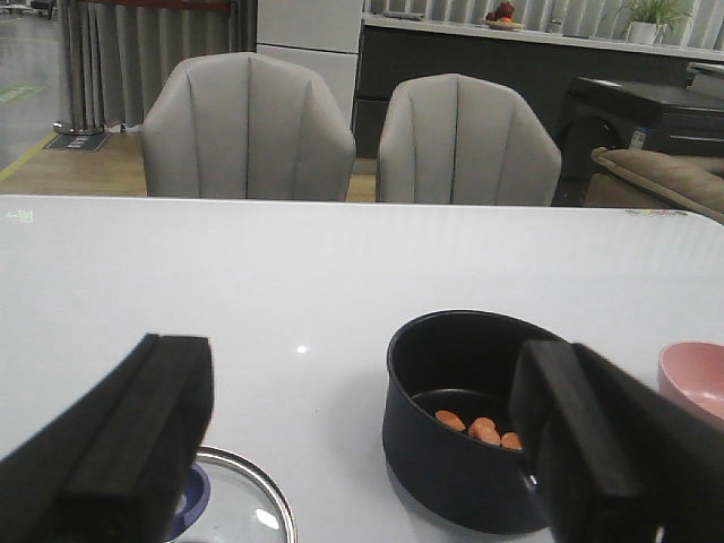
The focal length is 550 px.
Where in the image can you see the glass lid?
(239, 510)

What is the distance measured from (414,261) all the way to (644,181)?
3.685ft

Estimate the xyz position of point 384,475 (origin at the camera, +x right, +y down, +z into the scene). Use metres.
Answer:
(0.016, 0.174, 0.423)

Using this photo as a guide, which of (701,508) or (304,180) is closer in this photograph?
(701,508)

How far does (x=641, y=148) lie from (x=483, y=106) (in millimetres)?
710

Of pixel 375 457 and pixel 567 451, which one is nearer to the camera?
pixel 567 451

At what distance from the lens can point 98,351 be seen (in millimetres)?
522

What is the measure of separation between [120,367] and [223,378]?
0.436 meters

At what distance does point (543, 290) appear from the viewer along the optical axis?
2.403 feet

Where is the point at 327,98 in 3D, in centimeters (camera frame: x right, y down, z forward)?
(-8.1, -33.7, 126.9)

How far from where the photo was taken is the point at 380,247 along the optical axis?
2.617 ft

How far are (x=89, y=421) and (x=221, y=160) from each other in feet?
4.034

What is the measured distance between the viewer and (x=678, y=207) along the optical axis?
1.510 metres

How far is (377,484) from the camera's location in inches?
16.35

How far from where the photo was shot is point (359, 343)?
57.6cm

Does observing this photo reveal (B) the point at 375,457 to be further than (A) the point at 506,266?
No

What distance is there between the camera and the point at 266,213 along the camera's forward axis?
86.5 centimetres

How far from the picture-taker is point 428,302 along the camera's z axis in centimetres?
67.0
